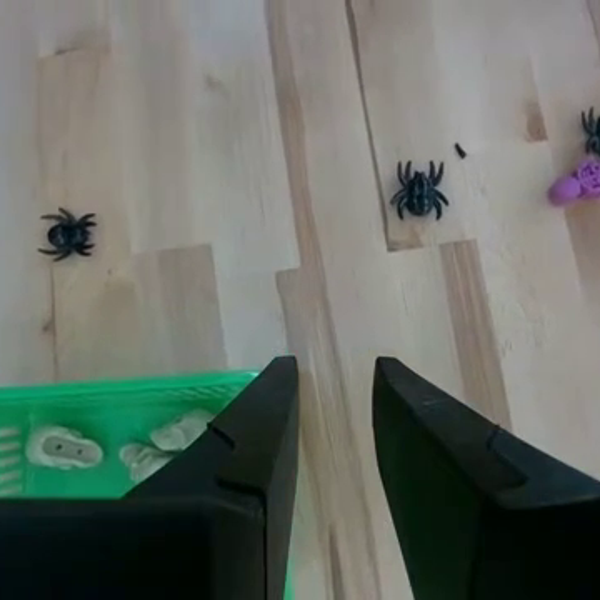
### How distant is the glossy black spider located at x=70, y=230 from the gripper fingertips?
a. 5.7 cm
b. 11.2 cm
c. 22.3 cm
c

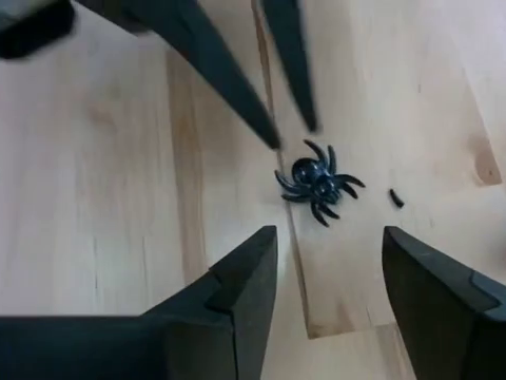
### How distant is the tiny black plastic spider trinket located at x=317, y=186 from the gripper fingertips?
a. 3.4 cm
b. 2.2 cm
a

